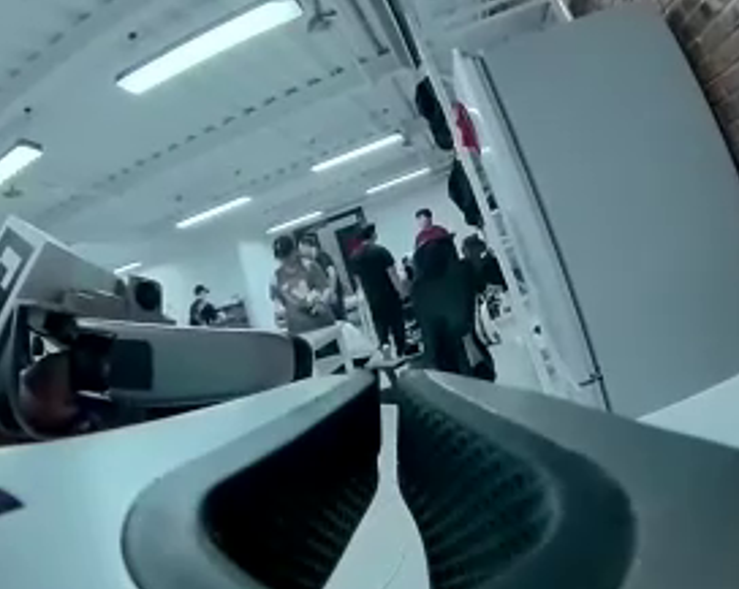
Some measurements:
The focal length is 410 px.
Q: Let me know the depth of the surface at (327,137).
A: 366.9 cm
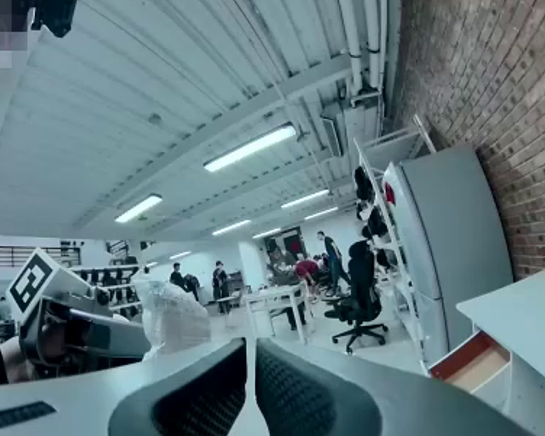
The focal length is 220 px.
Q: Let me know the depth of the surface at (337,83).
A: 244.5 cm
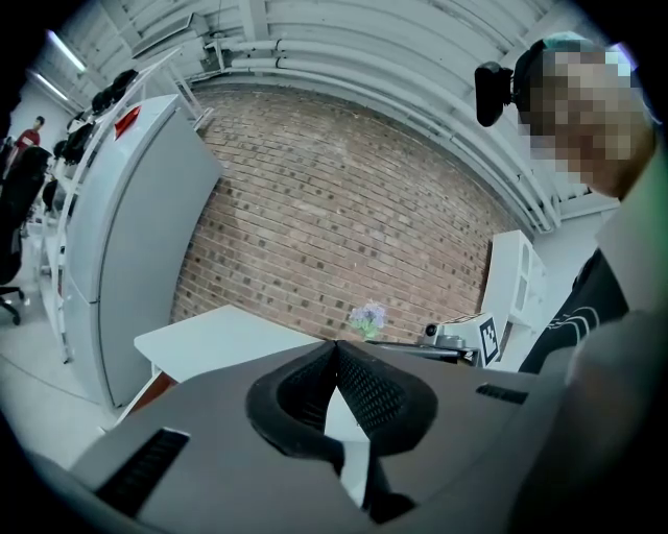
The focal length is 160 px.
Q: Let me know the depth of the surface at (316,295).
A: 93.3 cm
